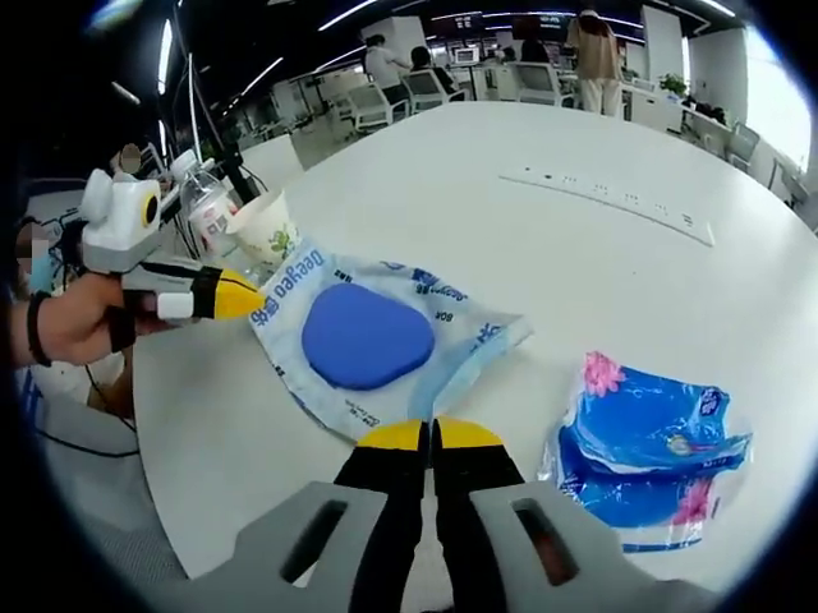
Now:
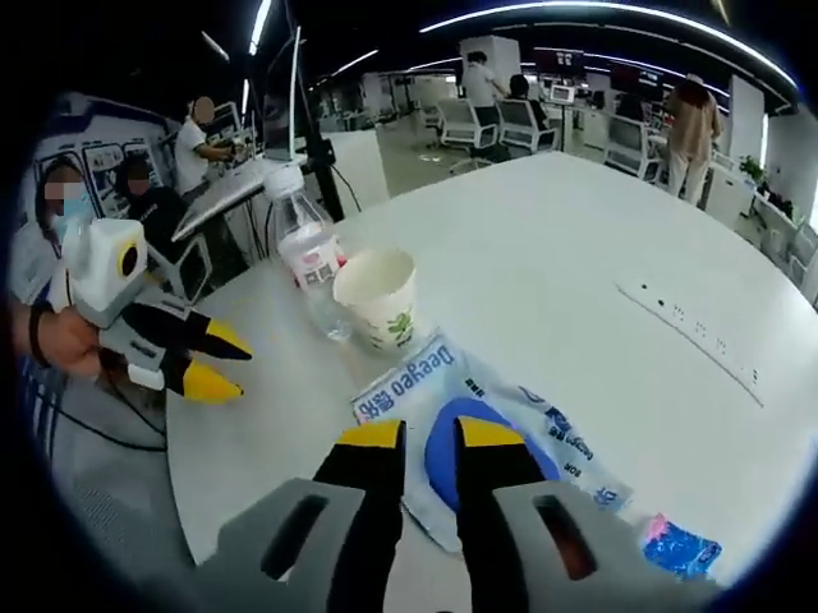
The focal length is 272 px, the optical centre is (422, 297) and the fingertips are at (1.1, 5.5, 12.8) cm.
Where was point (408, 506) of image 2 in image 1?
[288, 385]
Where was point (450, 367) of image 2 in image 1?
[322, 266]
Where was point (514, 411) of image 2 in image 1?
[381, 284]
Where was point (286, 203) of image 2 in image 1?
[188, 181]
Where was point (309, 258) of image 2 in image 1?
[208, 213]
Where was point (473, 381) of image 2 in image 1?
[340, 271]
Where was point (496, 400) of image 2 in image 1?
[363, 279]
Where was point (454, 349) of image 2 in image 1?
[325, 253]
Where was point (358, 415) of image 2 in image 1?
[253, 325]
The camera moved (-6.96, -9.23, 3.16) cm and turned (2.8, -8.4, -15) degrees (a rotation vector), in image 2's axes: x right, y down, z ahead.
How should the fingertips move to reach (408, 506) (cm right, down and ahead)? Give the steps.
Same point in image 1: (288, 385)
Lens distortion: too large to triangulate
Depth ≈ 13.8 cm
Right of the camera ≈ -0.9 cm
Down from the camera ≈ 13.7 cm
Offset = (right, down, depth) − fingertips = (-0.9, 13.7, 13.8) − (1.1, 5.5, 12.8) = (-2.0, 8.2, 1.0) cm
Between the fingers? no
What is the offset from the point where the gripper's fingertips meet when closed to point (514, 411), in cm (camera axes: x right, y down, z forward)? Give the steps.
Same point in image 1: (381, 284)
Lens distortion: too large to triangulate
Depth ≈ 18.4 cm
Right of the camera ≈ 7.0 cm
Down from the camera ≈ 8.7 cm
Offset = (right, down, depth) − fingertips = (7.0, 8.7, 18.4) − (1.1, 5.5, 12.8) = (5.9, 3.2, 5.6) cm
Between the fingers? no
